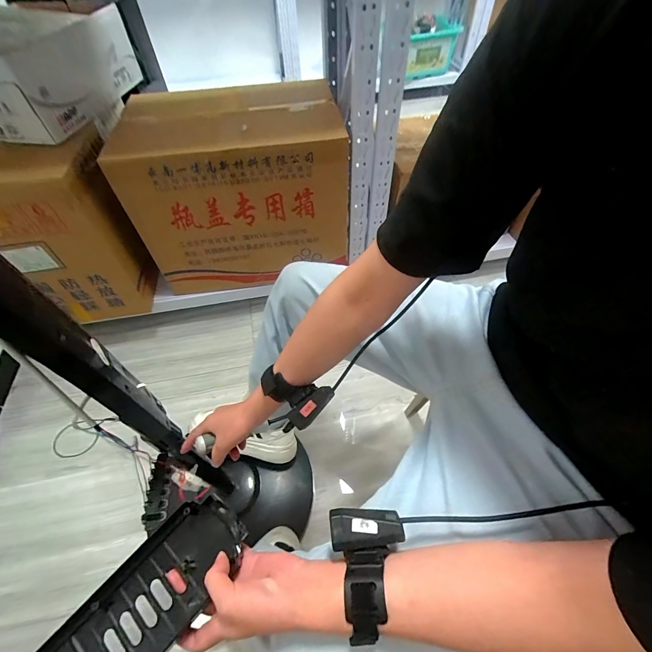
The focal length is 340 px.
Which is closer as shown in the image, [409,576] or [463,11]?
[409,576]

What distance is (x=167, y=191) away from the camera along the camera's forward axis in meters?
0.81

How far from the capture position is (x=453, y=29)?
2004 mm

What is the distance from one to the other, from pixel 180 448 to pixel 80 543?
58.9cm

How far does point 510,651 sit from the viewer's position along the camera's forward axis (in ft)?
0.84

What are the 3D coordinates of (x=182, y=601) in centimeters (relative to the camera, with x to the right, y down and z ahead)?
(-14.6, 28.0, 34.4)

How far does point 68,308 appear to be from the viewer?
3.400 ft

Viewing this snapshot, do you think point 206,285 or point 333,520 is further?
point 206,285

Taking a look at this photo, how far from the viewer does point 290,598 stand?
30.2 cm

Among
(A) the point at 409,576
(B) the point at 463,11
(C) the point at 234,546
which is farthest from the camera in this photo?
(B) the point at 463,11

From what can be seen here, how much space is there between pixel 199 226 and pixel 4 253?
1.632ft

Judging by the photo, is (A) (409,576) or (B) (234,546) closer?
(A) (409,576)

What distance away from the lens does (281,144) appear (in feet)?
2.53

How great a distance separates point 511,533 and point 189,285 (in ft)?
3.46

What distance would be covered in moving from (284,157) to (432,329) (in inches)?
21.92

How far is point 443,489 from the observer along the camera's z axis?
1.227 ft

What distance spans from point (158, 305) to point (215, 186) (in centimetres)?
52.0

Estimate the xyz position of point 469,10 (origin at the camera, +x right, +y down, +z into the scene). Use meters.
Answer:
(0.853, -1.870, 2.004)

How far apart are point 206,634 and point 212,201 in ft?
2.69

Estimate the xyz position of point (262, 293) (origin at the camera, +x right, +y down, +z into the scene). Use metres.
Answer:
(-0.227, -0.115, 1.204)

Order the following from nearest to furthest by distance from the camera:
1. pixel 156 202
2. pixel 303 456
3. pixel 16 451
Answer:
pixel 156 202
pixel 303 456
pixel 16 451

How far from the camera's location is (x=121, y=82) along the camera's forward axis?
1049 mm

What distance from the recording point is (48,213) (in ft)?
2.58
